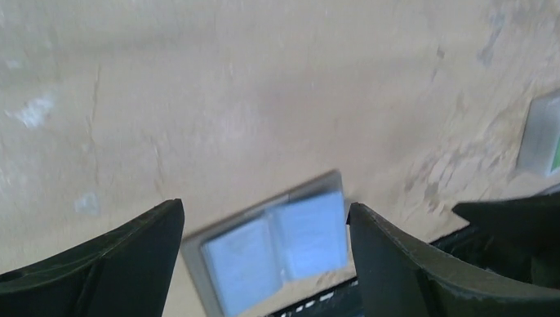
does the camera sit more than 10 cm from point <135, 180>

yep

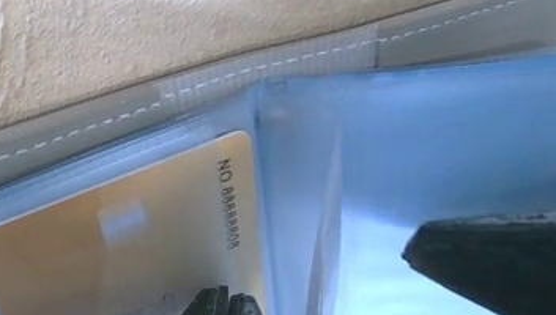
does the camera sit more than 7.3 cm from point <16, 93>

yep

